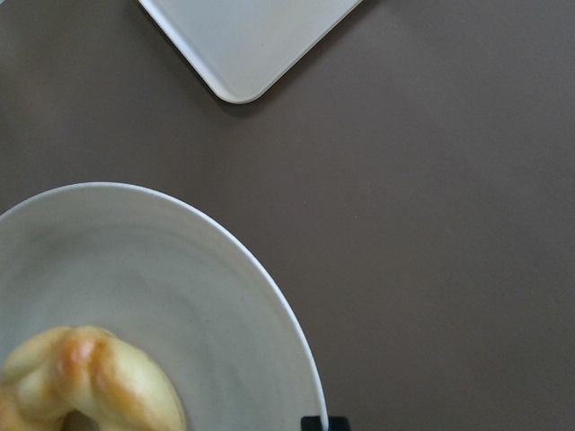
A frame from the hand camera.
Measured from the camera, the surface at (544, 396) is 0.320 m away.
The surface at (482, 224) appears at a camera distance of 0.344 m.
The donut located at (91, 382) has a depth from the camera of 0.176 m.
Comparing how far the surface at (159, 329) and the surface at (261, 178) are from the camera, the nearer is the surface at (159, 329).
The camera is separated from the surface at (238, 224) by 0.404 m.
